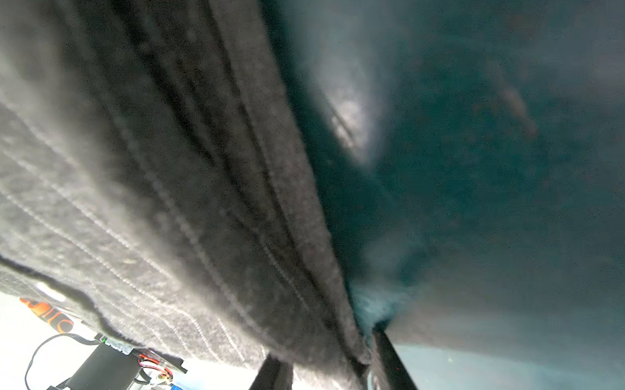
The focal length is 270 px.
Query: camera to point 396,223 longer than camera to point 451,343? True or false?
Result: False
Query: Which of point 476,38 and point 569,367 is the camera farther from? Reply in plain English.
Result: Comparing point 569,367 and point 476,38, the more distant object is point 569,367.
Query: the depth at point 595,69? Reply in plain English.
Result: From the lens, point 595,69 is about 0.030 m away.
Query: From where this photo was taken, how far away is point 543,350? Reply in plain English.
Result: In camera coordinates, point 543,350 has a depth of 0.066 m.
